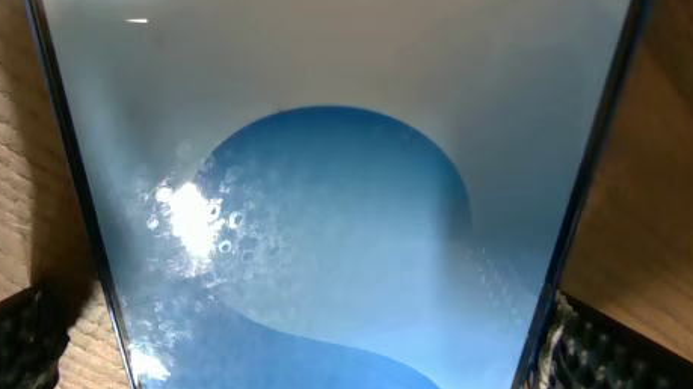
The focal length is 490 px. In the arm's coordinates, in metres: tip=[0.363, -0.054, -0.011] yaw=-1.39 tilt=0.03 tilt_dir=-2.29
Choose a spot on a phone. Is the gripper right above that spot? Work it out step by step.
Phone: at (337, 47)
Where the gripper would land: (290, 318)
Offset right in the image ≈ 0.007 m
Offset up in the image ≈ 0.055 m
Image right, in the arm's axes = (cos(yaw), sin(yaw)) = (cos(-1.39), sin(-1.39)) = (0.180, -0.984)
Image up, in the arm's axes = (-sin(yaw), cos(yaw)) = (0.984, 0.180)
Move = offset right × image right + offset up × image up = 0.007 × (0.180, -0.984) + 0.055 × (0.984, 0.180) = (0.055, 0.003) m
New position = tip + move = (0.363, -0.054) + (0.055, 0.003) = (0.418, -0.051) m
Distance to move = √(0.055² + 0.003²) = 0.055 m
Lined up (within 0.02 m)? 0.055 ≥ 0.02, so no
